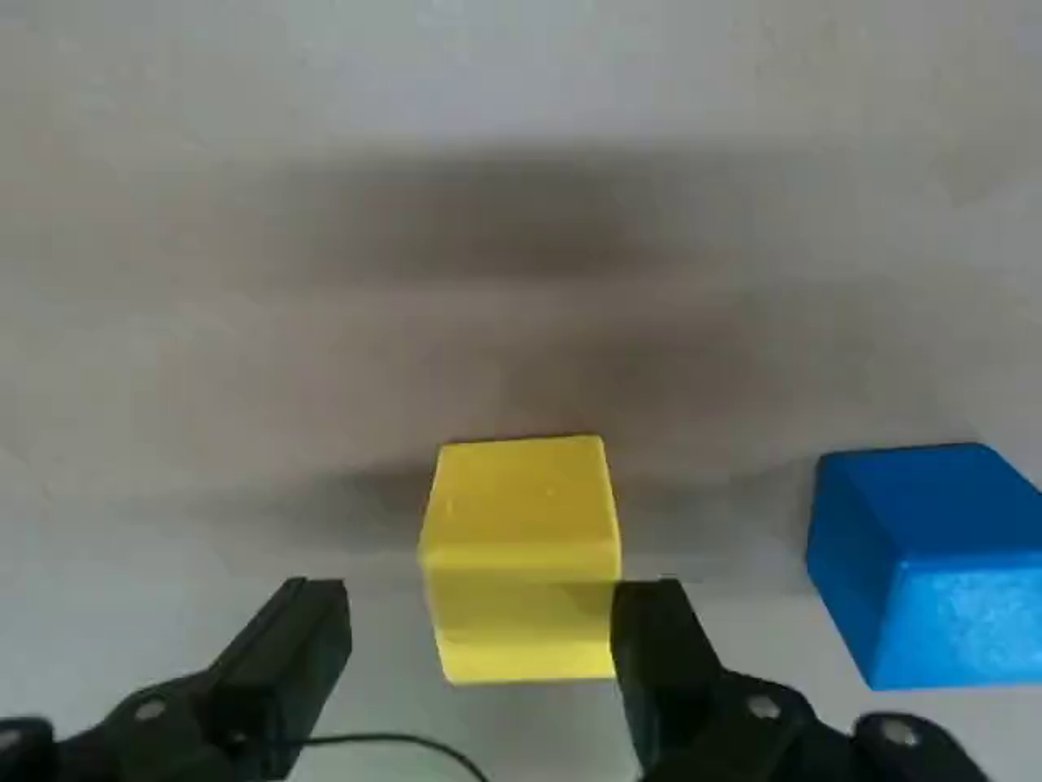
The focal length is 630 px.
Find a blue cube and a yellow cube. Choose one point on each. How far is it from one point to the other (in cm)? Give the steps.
Blue cube: at (928, 556), depth ≈ 15.1 cm
Yellow cube: at (521, 546), depth ≈ 14.7 cm
Offset across the image ≈ 9.8 cm
Depth offset = 15.1 - 14.7 = 0.4 cm
Straight-line distance = sqrt(offset across the image^2 + depth offset^2) = sqrt(9.8^2 + 0.4^2) = 9.8 cm
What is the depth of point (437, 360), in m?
0.179
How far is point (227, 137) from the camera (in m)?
0.152
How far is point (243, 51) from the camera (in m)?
0.143
